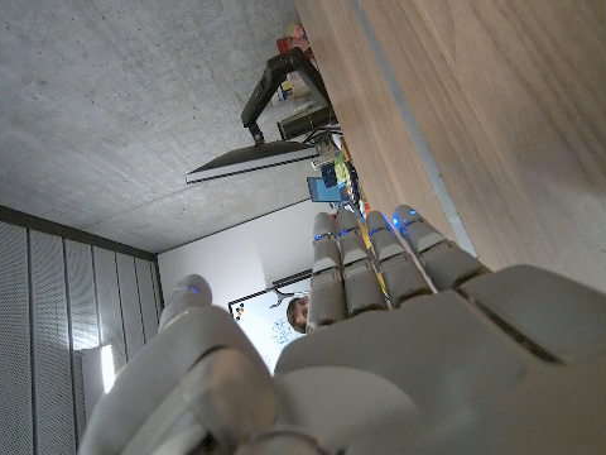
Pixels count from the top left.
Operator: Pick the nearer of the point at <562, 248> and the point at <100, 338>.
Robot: the point at <562, 248>
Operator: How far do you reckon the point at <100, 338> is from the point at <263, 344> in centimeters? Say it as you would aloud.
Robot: one hundred five centimetres
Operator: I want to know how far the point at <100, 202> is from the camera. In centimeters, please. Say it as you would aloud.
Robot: one hundred sixty-three centimetres
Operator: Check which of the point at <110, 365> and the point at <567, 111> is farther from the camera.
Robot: the point at <110, 365>
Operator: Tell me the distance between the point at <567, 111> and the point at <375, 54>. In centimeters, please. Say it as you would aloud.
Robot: twenty-one centimetres
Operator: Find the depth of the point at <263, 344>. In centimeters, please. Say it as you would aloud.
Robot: one hundred ninety-six centimetres
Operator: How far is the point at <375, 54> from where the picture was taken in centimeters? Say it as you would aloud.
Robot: twenty-nine centimetres
